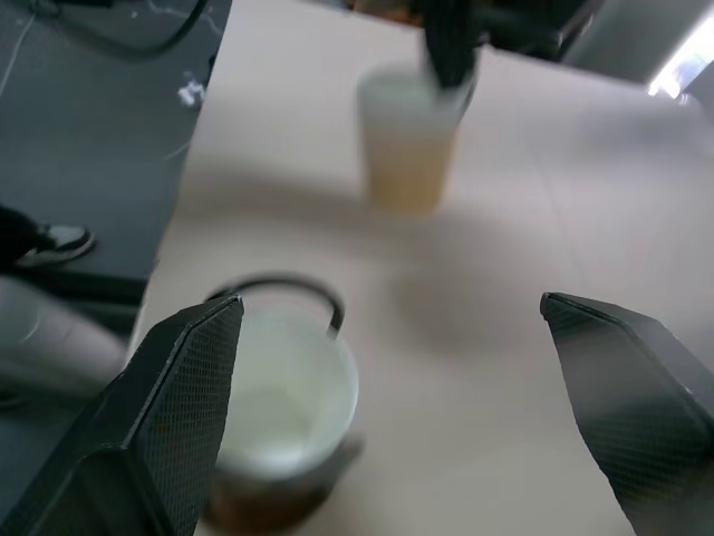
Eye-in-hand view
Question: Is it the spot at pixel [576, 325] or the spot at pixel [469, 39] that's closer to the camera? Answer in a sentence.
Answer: Pretty sure it's the spot at pixel [576, 325].

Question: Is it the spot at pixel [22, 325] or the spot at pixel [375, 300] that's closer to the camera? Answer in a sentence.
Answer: Pretty sure it's the spot at pixel [375, 300].

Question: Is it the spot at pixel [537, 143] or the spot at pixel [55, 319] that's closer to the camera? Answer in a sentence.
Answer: Pretty sure it's the spot at pixel [55, 319].

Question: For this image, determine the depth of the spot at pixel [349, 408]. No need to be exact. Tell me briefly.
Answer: 20 centimeters.

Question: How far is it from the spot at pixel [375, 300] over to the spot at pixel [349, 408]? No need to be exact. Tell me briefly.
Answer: Roughly 15 centimeters.

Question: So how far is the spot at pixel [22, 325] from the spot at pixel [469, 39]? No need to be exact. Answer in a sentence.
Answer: It's about 43 centimeters.

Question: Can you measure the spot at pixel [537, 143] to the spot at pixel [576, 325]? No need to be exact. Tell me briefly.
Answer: Straight line: 49 centimeters.

